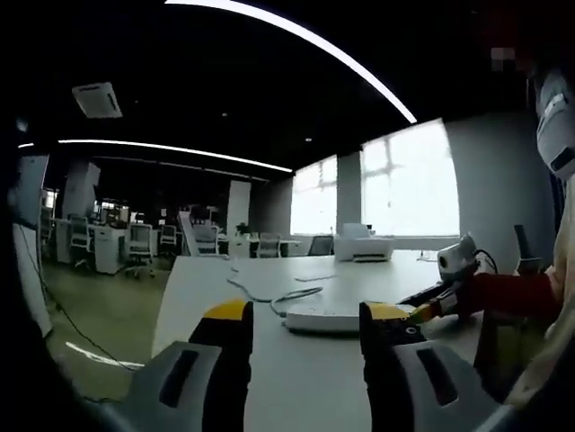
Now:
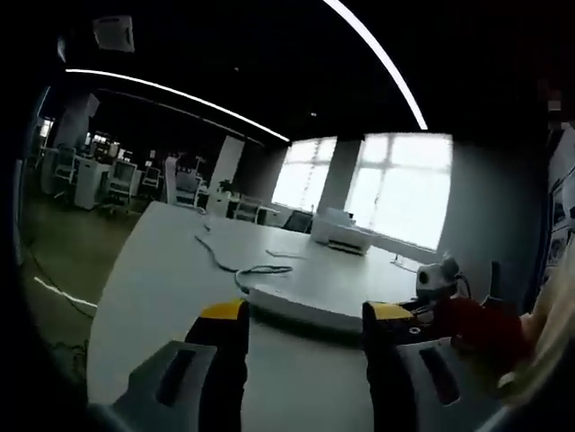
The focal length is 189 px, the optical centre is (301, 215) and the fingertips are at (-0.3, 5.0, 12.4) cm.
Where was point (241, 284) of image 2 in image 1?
[278, 311]
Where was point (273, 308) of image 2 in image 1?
[309, 326]
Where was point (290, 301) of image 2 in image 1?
[324, 316]
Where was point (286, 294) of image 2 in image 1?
[320, 311]
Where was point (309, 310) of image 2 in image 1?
[341, 320]
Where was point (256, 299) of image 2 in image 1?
[293, 321]
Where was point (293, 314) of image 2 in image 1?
[327, 327]
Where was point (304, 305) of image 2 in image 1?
[336, 316]
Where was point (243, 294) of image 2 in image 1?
[280, 318]
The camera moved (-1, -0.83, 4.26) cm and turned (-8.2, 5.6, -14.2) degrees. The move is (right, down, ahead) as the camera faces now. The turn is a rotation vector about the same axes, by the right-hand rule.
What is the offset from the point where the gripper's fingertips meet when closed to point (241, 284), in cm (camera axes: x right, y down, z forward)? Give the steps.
Match in image 1: (278, 311)
Lens distortion: too large to triangulate
Depth by eye ≈ 32.1 cm
Right of the camera ≈ -11.2 cm
Down from the camera ≈ 12.9 cm
From the fingertips = (right, down, depth) - fingertips = (-11.2, 12.9, 32.1) - (-0.3, 5.0, 12.4) = (-10.9, 7.9, 19.7) cm
Is that point where the fingertips would close? no
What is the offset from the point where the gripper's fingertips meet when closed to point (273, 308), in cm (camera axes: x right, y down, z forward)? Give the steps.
Match in image 1: (309, 326)
Lens distortion: too large to triangulate
Depth by eye ≈ 24.8 cm
Right of the camera ≈ -4.0 cm
Down from the camera ≈ 13.4 cm
From the fingertips = (right, down, depth) - fingertips = (-4.0, 13.4, 24.8) - (-0.3, 5.0, 12.4) = (-3.7, 8.4, 12.4) cm
Is that point where the fingertips would close? no
